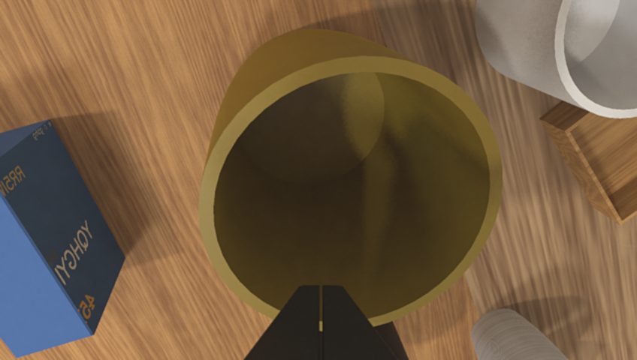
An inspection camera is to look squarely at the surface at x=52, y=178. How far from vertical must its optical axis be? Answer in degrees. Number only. 90
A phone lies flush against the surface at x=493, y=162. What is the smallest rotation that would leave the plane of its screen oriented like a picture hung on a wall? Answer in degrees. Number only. 90
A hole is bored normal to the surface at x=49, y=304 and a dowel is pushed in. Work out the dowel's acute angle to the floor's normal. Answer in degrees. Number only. 0
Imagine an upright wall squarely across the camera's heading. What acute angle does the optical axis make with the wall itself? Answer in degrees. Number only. 26
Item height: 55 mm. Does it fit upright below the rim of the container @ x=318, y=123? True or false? True.
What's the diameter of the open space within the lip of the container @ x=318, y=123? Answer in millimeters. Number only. 91
